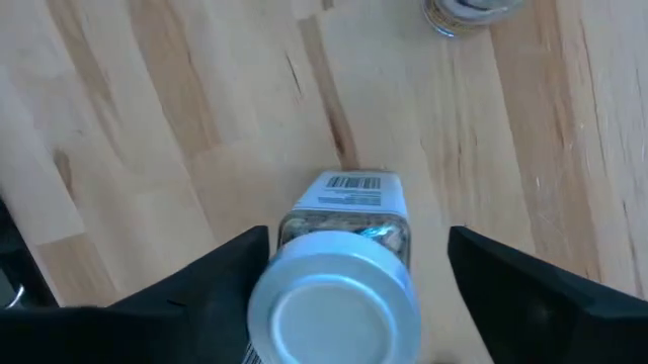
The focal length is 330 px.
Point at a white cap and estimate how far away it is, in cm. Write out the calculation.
Location: (334, 313)
Opposite edges: (251, 297), (414, 297)
Size in pixels = 414 − 251 = 163 px
True size ≈ 4.0 cm
Depth = focal length × true size / size in pixels = 330 × 4.0 / 163 = 8.1 cm
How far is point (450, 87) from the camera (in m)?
0.16
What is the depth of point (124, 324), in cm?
4.3
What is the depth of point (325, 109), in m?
0.17
